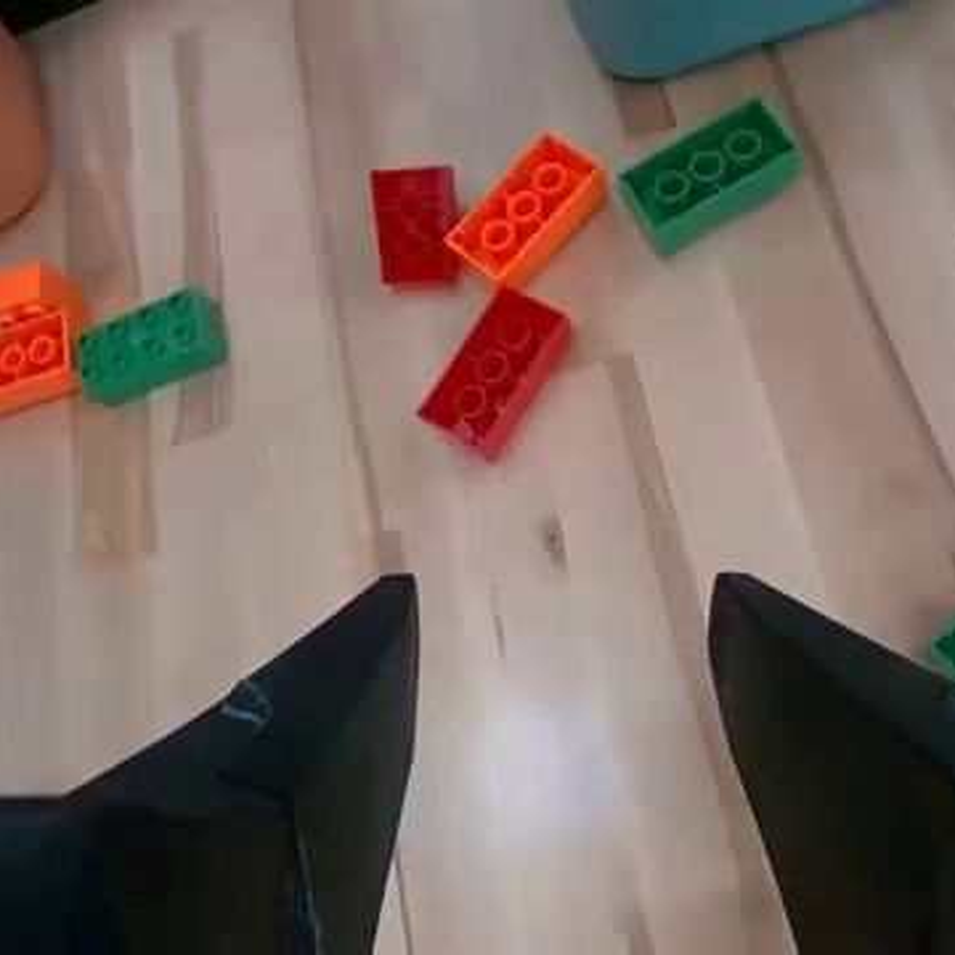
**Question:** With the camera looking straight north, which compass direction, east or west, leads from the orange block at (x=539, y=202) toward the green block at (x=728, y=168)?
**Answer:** east

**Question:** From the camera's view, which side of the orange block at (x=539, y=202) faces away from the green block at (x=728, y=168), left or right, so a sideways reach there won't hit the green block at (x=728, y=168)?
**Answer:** left

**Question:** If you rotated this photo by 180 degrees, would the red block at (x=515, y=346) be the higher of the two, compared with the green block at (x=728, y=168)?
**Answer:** yes

